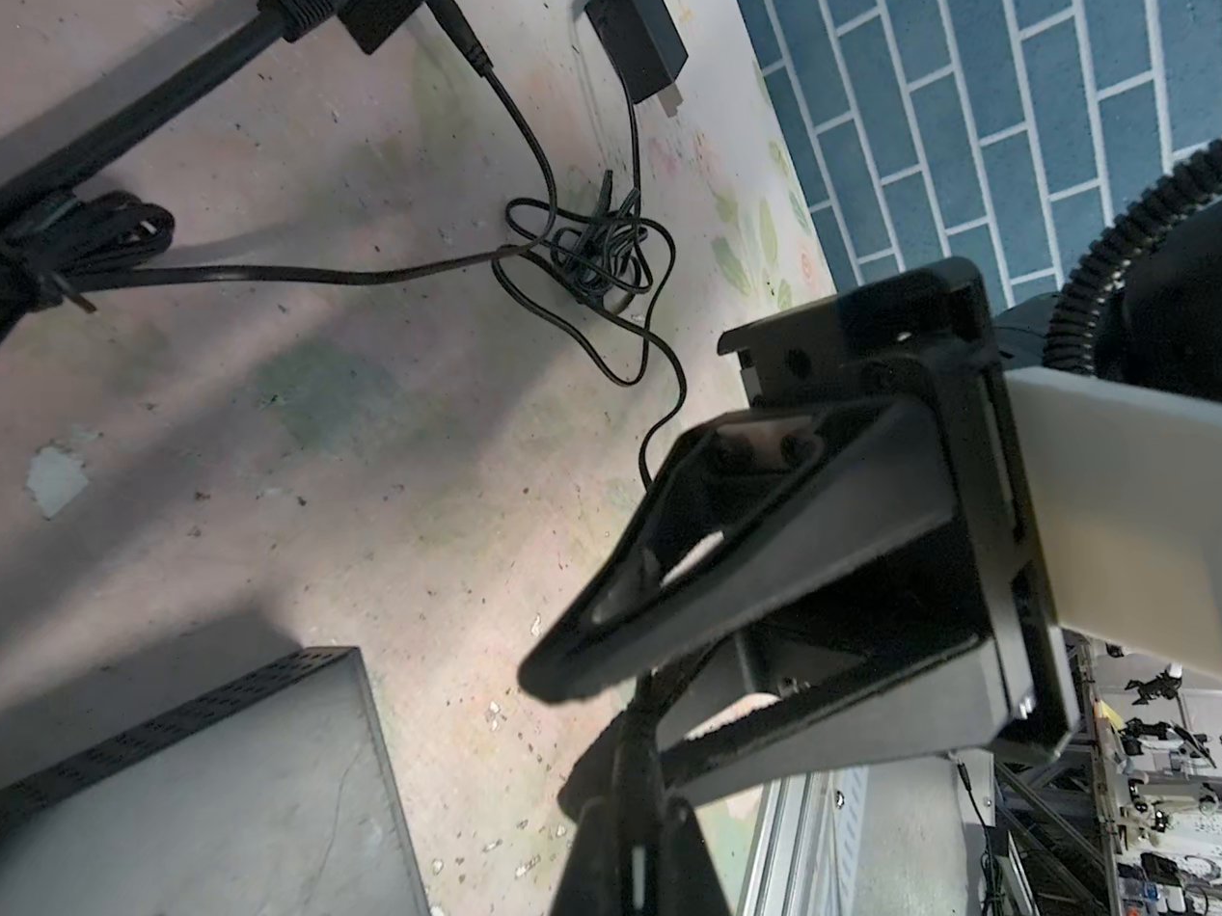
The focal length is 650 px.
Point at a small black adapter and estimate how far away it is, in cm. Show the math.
Pixel: (629, 15)
Edge pixels: (604, 47), (669, 15)
Apparent size = √((669 - 604)² + (47 - 15)²) = 72 px
Actual size ≈ 3.6 cm
Distance = focal length · actual size / apparent size = 650 · 3.6 / 72 = 32.5 cm
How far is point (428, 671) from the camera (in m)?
0.194
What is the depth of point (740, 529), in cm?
11.8
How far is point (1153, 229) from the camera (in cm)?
14.3
